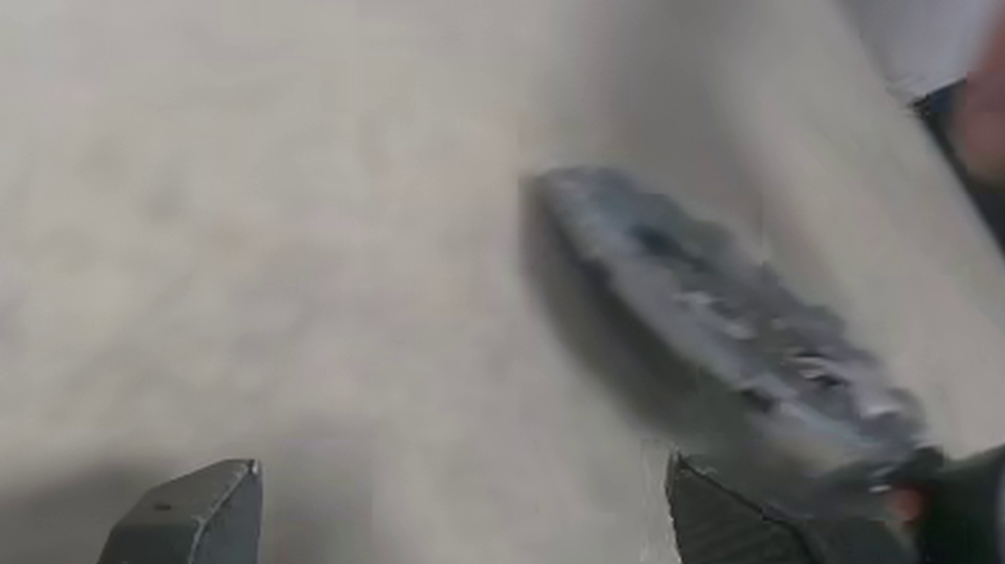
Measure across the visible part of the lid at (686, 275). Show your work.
Real size ≈ 8.5 cm
Edge pixels: (568, 168), (897, 466)
Apparent size = sqrt((897 - 568)^2 + (466 - 168)^2) = 444 px
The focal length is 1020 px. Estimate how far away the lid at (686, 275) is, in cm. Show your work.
Distance = focal length * real size / apparent size = 1020 * 8.5 / 444 = 19.5 cm
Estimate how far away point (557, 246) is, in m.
0.195
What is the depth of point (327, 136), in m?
0.164
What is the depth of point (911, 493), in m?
0.193
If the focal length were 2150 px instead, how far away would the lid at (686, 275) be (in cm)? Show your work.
Distance = focal length * real size / apparent size = 2150 * 8.5 / 444 = 41.2 cm
